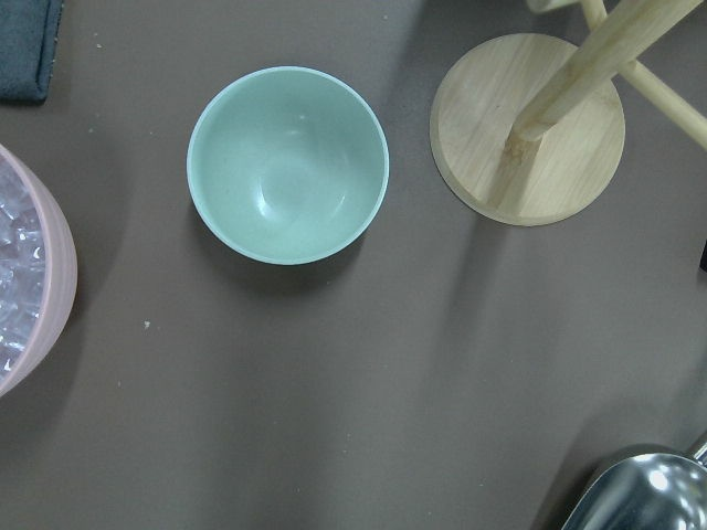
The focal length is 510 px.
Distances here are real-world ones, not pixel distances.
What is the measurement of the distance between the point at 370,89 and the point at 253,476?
12.12 inches

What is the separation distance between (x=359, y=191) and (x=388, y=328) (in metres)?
0.11

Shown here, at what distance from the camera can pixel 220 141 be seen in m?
0.36

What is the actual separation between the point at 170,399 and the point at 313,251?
15.7cm

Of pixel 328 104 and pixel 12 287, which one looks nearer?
pixel 12 287

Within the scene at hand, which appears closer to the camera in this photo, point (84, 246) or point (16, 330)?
point (16, 330)

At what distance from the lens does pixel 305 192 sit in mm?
385

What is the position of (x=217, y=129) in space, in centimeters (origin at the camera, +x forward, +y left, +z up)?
(35.3, 9.5, 9.2)

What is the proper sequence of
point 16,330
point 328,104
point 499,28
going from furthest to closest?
point 499,28 → point 328,104 → point 16,330

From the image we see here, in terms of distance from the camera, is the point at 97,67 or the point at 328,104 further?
the point at 97,67

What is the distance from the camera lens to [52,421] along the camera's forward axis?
1.244 feet

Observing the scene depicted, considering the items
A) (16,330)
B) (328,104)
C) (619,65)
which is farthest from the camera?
(328,104)

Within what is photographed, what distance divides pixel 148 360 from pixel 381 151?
9.10 inches

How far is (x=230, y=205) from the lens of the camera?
1.200ft

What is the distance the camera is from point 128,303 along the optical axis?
0.39 m

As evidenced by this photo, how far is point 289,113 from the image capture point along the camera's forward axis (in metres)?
0.37

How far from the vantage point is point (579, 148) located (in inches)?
15.27

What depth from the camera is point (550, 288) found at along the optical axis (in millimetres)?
392

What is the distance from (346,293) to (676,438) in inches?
10.72

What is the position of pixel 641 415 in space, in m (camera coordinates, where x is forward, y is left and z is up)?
(0.385, -0.216, -0.115)

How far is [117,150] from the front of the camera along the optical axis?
39.6 cm

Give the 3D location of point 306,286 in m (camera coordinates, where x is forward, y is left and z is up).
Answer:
(0.390, 0.037, -0.018)

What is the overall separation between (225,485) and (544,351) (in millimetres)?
258
